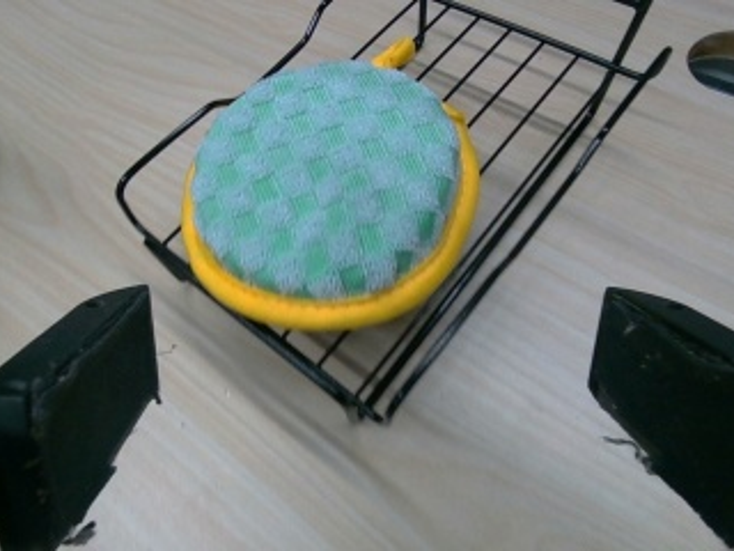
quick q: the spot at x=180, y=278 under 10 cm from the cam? no
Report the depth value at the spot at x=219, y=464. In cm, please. 20.1 cm
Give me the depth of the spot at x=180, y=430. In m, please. 0.208 m
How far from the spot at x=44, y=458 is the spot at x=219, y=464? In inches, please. 6.1 in
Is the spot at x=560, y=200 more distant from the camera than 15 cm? yes
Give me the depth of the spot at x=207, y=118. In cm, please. 28.6 cm
